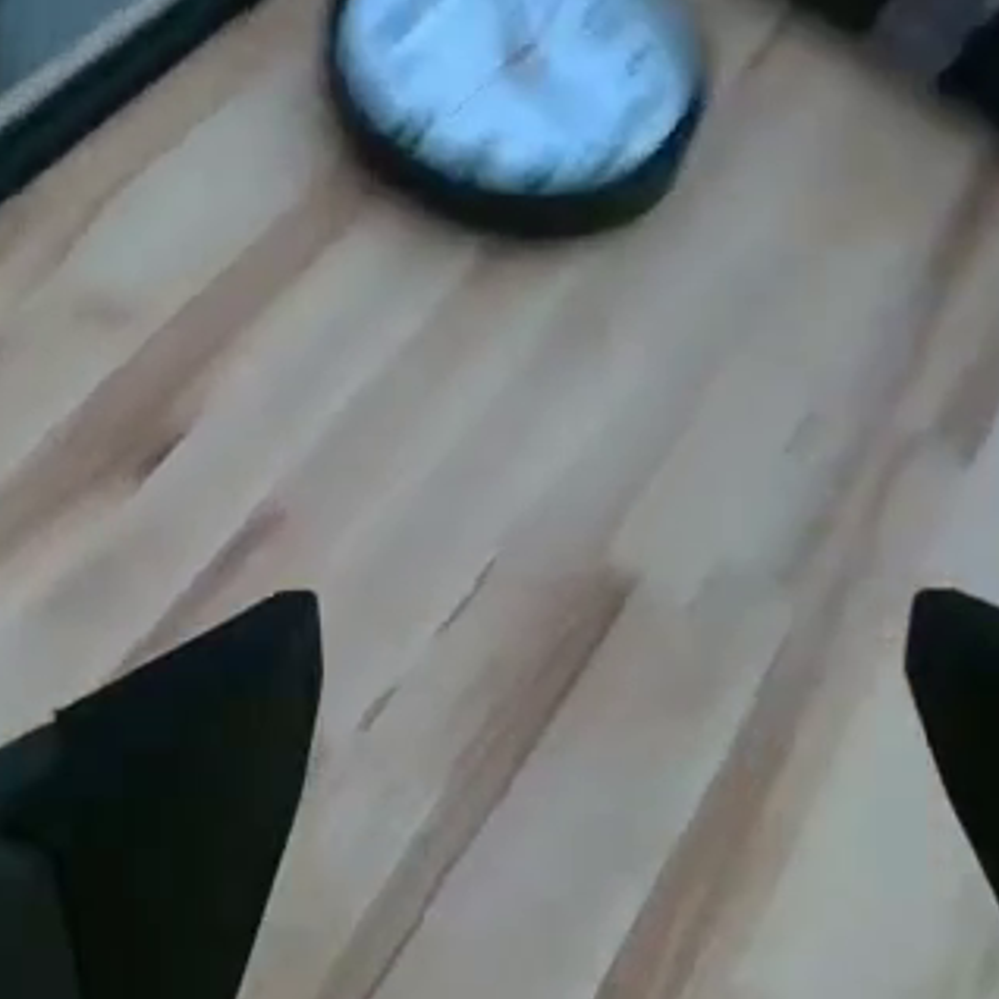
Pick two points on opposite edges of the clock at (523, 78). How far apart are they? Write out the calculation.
Real span ~ 20.8 cm
Edge pixels: (329, 69), (706, 87)
Span in the image = sqrt((706 - 329)**2 + (87 - 69)**2) = 377 px
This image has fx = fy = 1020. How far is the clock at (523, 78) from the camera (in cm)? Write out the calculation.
Depth = focal length * real span / span in the image = 1020 * 20.8 / 377 = 56.3 cm
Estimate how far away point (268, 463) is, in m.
0.456
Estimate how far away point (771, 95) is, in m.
0.643
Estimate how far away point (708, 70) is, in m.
0.642
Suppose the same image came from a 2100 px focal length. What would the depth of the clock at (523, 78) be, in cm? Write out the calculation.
Depth = focal length * real span / span in the image = 2100 * 20.8 / 377 = 115.9 cm
